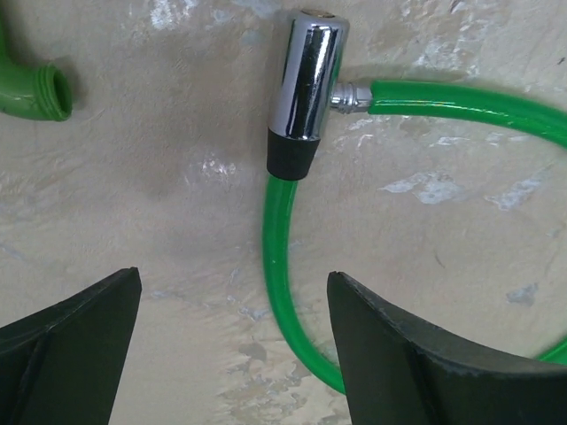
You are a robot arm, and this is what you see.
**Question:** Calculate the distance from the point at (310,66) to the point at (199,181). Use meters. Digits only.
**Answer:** 0.071

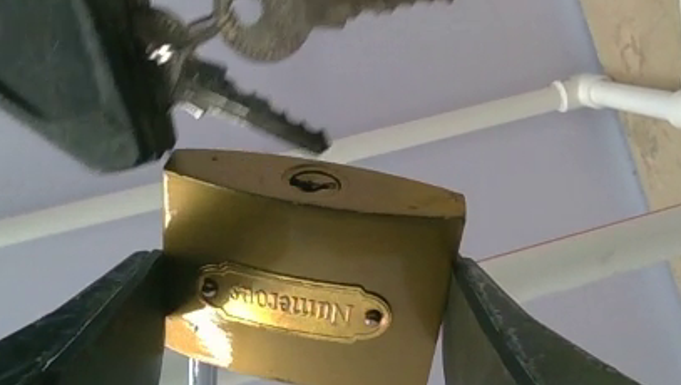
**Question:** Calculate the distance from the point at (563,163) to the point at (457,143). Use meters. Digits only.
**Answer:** 0.115

